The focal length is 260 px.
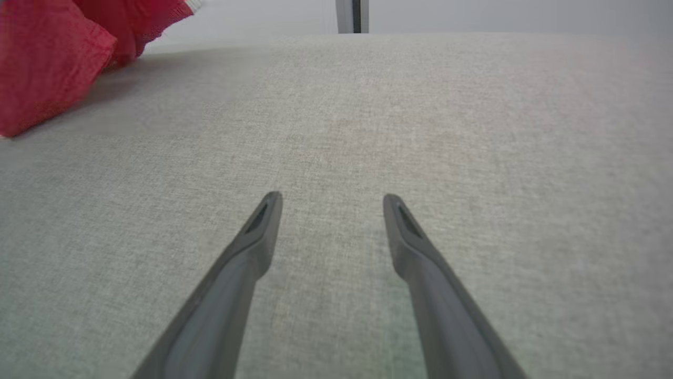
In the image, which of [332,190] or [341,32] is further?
[341,32]

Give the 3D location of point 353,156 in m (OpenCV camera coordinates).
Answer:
(0.010, -0.018, 0.150)

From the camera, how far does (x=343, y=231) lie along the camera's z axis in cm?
12.0

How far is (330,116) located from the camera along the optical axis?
0.179 m

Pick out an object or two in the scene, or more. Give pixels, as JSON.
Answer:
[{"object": "garment", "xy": [48, 58]}]

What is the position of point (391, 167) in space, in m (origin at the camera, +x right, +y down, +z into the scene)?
(0.031, -0.011, 0.141)

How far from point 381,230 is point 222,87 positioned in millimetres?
197

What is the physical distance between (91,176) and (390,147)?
0.195 metres

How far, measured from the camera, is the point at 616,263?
99 mm

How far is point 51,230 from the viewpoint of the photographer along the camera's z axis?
0.138 meters

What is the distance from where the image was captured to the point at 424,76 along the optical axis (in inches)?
8.08

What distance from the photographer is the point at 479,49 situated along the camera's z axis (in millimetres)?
238

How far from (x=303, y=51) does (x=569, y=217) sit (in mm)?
262

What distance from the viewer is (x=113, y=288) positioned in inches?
4.48

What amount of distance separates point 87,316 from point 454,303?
0.148 metres

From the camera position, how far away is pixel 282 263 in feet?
0.371

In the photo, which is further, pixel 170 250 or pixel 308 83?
pixel 308 83

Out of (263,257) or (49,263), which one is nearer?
(263,257)
